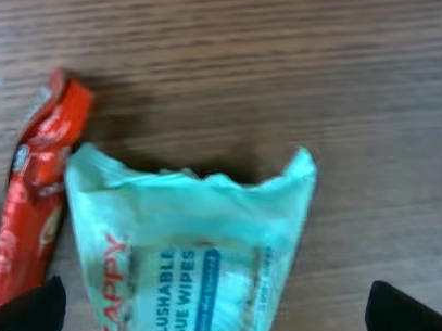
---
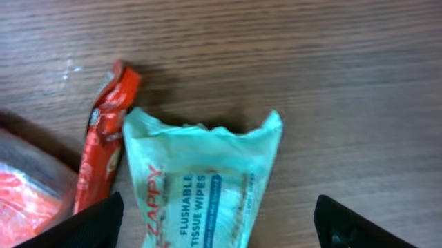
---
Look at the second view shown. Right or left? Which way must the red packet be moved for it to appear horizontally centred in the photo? right
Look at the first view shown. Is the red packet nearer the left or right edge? left
